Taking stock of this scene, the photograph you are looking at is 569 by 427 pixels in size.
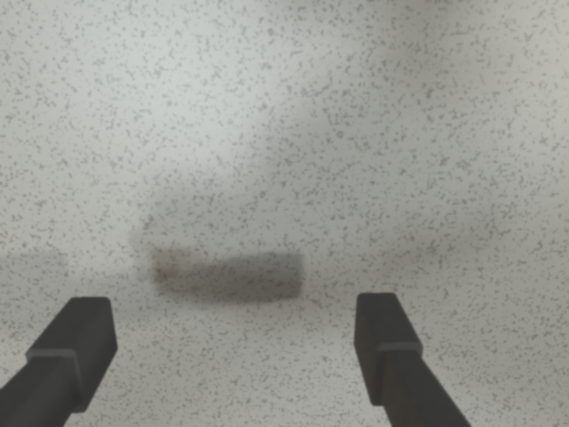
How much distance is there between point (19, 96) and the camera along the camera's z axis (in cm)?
12.8

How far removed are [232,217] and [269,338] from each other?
5.0 centimetres

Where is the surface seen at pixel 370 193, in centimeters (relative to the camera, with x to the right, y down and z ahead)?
(2.8, -0.7, 13.8)

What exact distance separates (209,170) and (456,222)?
0.083m

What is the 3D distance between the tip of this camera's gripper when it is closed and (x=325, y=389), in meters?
0.070

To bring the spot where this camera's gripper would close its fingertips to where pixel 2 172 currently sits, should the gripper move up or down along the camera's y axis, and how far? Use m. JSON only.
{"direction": "up", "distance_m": 0.043}

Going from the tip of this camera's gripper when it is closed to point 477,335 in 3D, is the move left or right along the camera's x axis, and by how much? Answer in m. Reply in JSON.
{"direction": "right", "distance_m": 0.084}

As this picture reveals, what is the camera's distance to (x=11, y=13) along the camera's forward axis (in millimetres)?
120

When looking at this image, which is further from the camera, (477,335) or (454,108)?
(477,335)

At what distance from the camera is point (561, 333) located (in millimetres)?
156

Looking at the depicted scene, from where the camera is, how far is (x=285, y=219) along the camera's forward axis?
0.464 feet

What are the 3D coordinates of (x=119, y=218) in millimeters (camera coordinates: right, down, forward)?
(-55, 2, 142)

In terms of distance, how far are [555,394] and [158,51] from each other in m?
0.189

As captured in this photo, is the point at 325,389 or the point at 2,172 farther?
the point at 325,389

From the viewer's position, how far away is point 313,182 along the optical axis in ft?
0.448

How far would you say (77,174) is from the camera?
13.7 cm

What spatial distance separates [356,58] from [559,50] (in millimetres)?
58

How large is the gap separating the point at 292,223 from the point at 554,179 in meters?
0.084

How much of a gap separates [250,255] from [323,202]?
0.101 feet

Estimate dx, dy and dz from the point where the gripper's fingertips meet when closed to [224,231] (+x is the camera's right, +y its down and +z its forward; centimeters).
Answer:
(-0.7, -2.4, 2.6)

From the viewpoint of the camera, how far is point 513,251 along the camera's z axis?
14.4 centimetres

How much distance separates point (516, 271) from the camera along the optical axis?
147 millimetres

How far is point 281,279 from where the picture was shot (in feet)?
0.491

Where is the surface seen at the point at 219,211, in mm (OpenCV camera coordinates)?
(-22, -1, 141)
